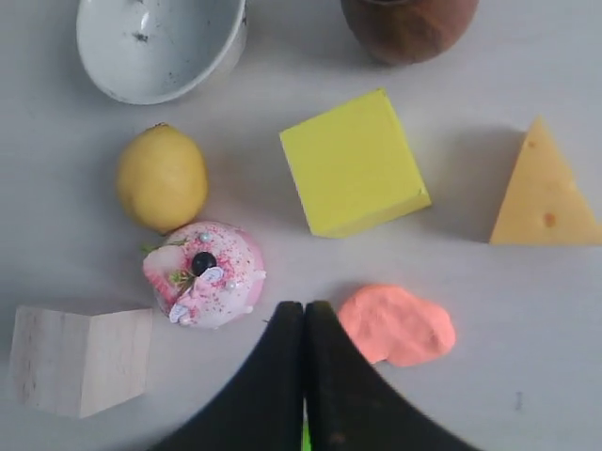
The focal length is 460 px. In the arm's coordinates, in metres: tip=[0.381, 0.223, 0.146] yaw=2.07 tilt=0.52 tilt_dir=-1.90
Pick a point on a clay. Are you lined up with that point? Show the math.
Clay: pixel (398, 328)
Where the gripper would land: (398, 269)
Error right in the image ≈ 0.003 m
Error up in the image ≈ -0.032 m
Image right, in the arm's axes = (cos(yaw), sin(yaw)) = (cos(2.07), sin(2.07)) = (-0.479, 0.878)
Image up, in the arm's axes = (-sin(yaw), cos(yaw)) = (-0.878, -0.479)
Move = error right · image right + error up · image up = 0.003 · (-0.479, 0.878) + (-0.032) · (-0.878, -0.479) = (0.027, 0.018) m
Target = tip + move = (0.381, 0.223) + (0.027, 0.018) = (0.408, 0.241) m
Distance to move = √(0.027² + 0.018²) = 0.032 m
Lined up (within 0.02 m)? 0.032 ≥ 0.02, so no
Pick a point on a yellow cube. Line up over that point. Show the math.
Yellow cube: pixel (356, 174)
Where the gripper would land: (398, 269)
Error right in the image ≈ -0.015 m
Error up in the image ≈ 0.054 m
Image right, in the arm's axes = (cos(yaw), sin(yaw)) = (cos(2.07), sin(2.07)) = (-0.479, 0.878)
Image up, in the arm's axes = (-sin(yaw), cos(yaw)) = (-0.878, -0.479)
Move = error right · image right + error up · image up = -0.015 · (-0.479, 0.878) + 0.054 · (-0.878, -0.479) = (-0.040, -0.039) m
Target = tip + move = (0.381, 0.223) + (-0.040, -0.039) = (0.341, 0.184) m
Distance to move = √((-0.040)² + (-0.039)²) = 0.056 m
Lined up to begin with (within 0.02 m)? 0.056 ≥ 0.02, so no
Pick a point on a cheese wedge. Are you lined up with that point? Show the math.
Cheese wedge: pixel (544, 211)
Where the gripper would land: (398, 269)
Error right in the image ≈ 0.075 m
Error up in the image ≈ 0.037 m
Image right, in the arm's axes = (cos(yaw), sin(yaw)) = (cos(2.07), sin(2.07)) = (-0.479, 0.878)
Image up, in the arm's axes = (-sin(yaw), cos(yaw)) = (-0.878, -0.479)
Move = error right · image right + error up · image up = 0.075 · (-0.479, 0.878) + 0.037 · (-0.878, -0.479) = (-0.068, 0.048) m
Target = tip + move = (0.381, 0.223) + (-0.068, 0.048) = (0.313, 0.271) m
Distance to move = √((-0.068)² + 0.048²) = 0.083 m
Lined up (within 0.02 m)? 0.083 ≥ 0.02, so no
